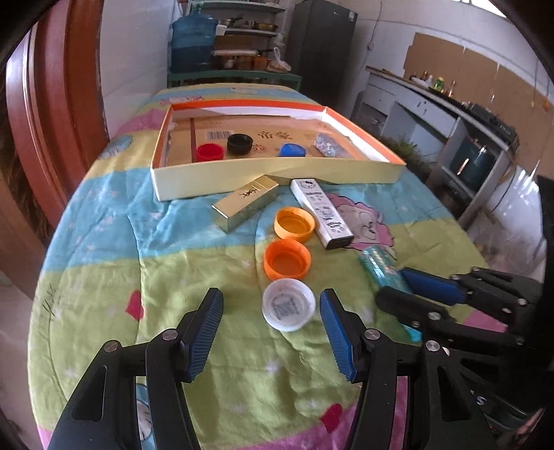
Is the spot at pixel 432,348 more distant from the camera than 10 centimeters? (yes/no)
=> no
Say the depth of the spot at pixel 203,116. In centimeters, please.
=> 31.2
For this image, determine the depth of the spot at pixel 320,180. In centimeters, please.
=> 21.4
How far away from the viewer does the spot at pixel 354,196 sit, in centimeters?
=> 21.2
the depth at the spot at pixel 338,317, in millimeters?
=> 91
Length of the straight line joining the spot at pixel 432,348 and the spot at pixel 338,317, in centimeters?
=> 4.7
